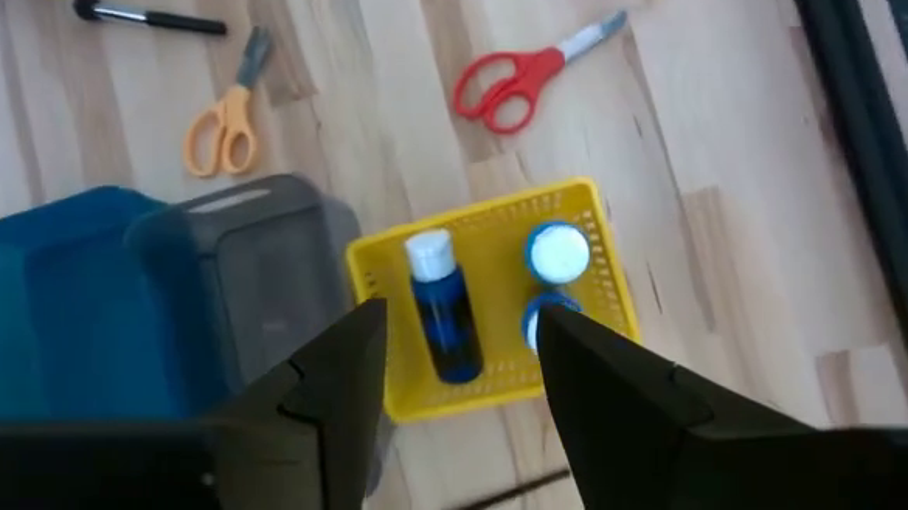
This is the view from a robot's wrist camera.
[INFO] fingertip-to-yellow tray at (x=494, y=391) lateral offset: 3.6 cm to the right
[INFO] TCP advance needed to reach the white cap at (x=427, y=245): 17.8 cm
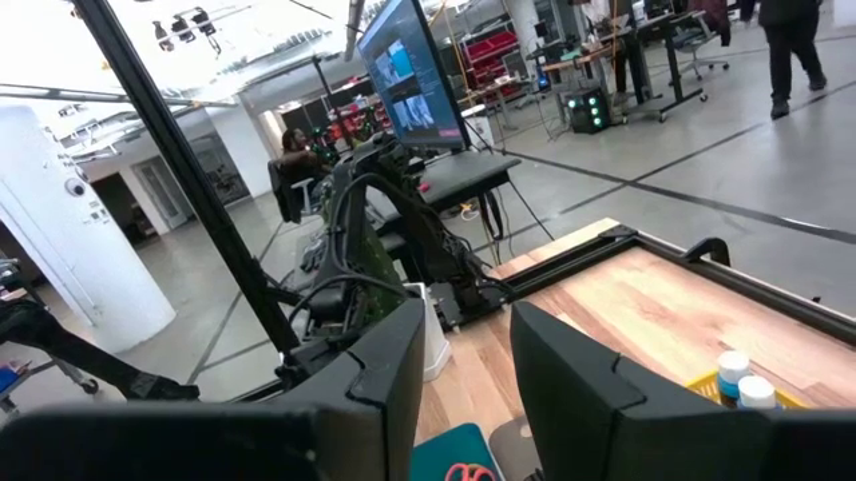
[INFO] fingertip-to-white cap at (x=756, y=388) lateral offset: 29.8 cm to the right
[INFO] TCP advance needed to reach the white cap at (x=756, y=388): 23.6 cm
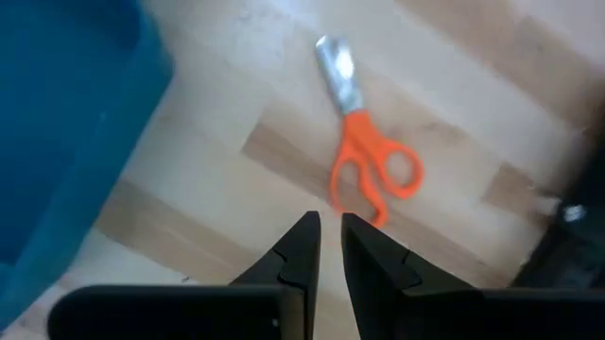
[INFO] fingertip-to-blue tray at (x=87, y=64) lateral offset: 13.8 cm to the left
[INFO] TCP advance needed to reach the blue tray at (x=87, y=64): 9.4 cm
